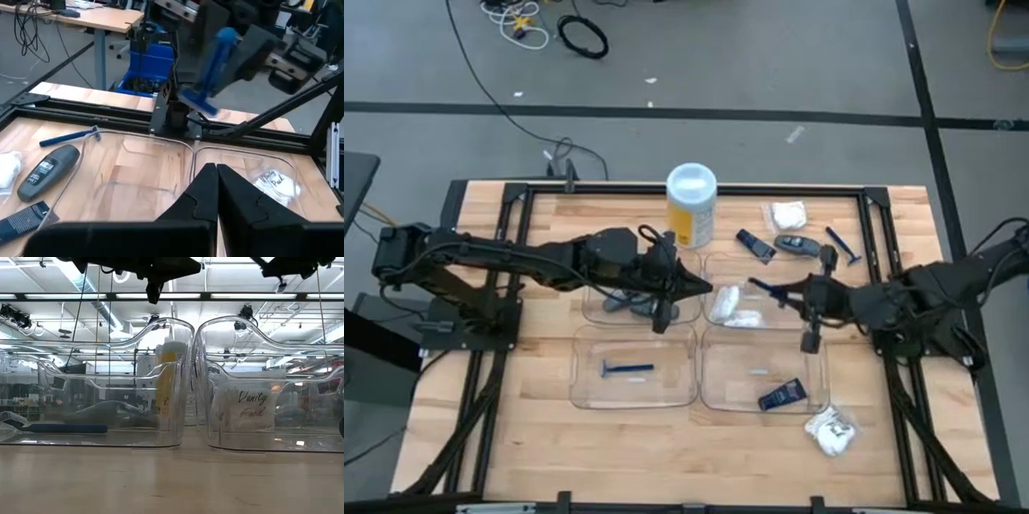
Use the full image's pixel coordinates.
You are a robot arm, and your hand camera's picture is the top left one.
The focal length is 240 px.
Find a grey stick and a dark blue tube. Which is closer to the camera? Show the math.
Grey stick: pixel (46, 171), depth: about 39.2 cm
Dark blue tube: pixel (2, 227), depth: about 31.6 cm
Compare the depths: 31.6 < 39.2
Closer: dark blue tube
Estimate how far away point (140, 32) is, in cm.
204.8
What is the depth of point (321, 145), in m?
0.604
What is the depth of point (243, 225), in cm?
6.5
